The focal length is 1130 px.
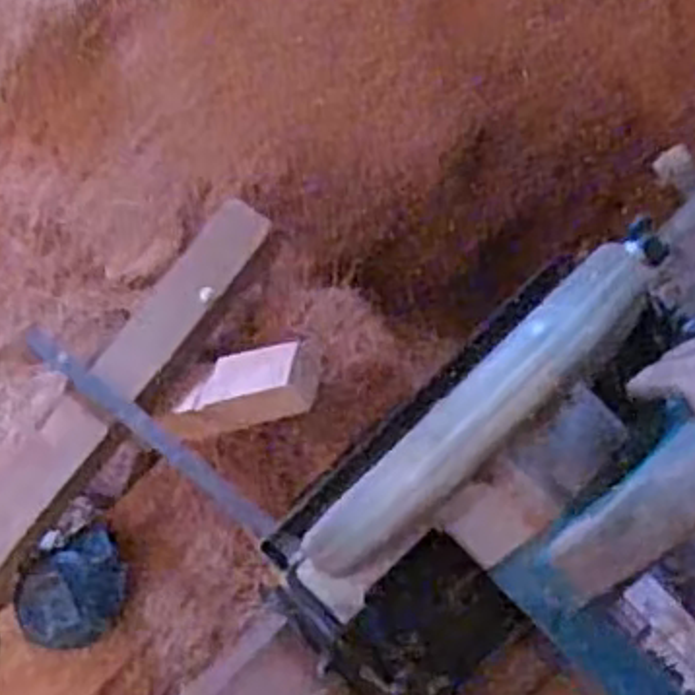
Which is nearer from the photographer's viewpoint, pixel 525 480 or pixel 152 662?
pixel 525 480

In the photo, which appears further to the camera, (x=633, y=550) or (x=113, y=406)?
(x=113, y=406)

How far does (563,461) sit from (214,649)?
0.277 meters

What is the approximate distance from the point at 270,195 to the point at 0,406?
0.227m

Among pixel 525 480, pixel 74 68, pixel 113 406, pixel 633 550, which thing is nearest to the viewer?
pixel 633 550

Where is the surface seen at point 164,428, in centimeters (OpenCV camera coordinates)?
(-10.6, 4.7, 65.0)

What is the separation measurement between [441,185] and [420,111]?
0.174ft

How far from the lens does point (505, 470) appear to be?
0.512 metres

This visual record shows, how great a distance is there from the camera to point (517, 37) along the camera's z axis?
0.827 meters

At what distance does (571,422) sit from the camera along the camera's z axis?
0.520 m

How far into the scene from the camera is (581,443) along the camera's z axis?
20.51 inches

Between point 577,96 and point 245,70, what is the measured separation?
0.263m

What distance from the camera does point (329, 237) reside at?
2.523ft

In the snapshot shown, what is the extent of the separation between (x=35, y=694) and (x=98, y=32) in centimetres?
41.7

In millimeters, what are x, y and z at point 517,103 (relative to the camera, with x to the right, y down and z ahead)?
(122, -175, 835)

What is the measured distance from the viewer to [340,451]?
674mm

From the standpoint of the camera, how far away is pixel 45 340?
0.746 metres

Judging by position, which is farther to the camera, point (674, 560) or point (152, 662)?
point (152, 662)

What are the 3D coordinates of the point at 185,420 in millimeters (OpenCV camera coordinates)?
(-94, 42, 653)

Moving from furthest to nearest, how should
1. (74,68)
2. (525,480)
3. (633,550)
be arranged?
(74,68) > (525,480) > (633,550)

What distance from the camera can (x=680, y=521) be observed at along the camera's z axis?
44.4 cm

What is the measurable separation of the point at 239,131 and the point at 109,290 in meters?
0.135

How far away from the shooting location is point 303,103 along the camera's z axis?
2.480 feet
